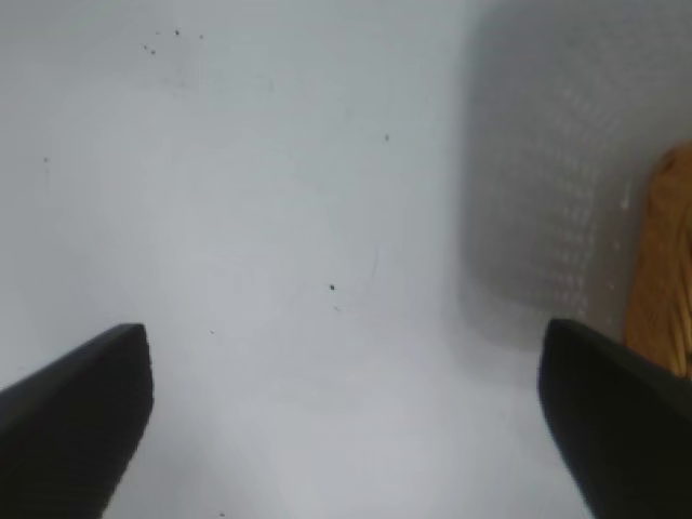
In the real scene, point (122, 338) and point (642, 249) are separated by 246 millimeters, point to point.
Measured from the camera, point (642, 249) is 271 millimeters away.
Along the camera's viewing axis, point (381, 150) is 263 millimeters out.
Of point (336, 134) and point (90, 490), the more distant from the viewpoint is point (336, 134).
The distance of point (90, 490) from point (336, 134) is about 190 millimeters.
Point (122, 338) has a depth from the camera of 109 millimeters.
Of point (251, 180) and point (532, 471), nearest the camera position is point (251, 180).
